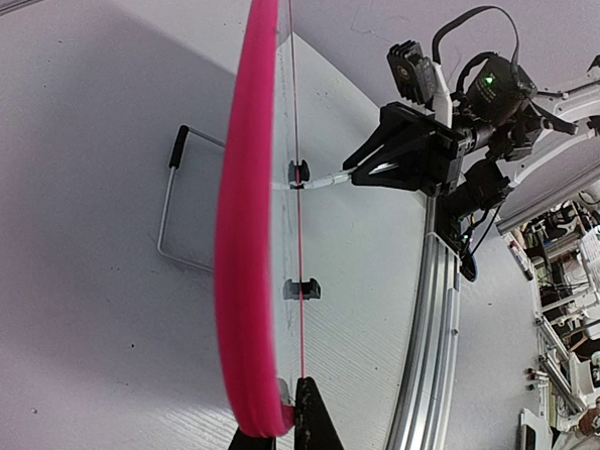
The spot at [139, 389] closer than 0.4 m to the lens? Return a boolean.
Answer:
True
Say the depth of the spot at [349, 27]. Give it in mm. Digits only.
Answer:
662
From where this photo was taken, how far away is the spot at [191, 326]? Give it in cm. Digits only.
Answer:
27.8
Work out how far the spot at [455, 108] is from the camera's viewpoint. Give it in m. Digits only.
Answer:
0.336
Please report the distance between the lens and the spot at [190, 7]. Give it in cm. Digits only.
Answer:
49.2
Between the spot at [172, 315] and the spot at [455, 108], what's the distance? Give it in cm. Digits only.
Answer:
35.1
